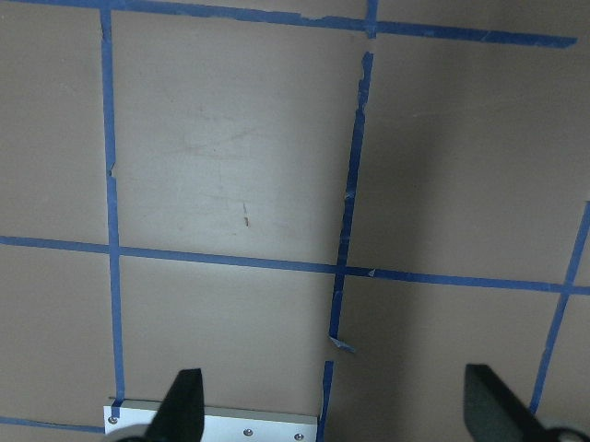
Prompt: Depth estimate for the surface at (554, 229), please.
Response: 436 mm.

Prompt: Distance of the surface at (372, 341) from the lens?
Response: 479 mm.

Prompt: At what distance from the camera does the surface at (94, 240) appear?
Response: 452 mm.

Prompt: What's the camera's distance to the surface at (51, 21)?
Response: 389 mm.

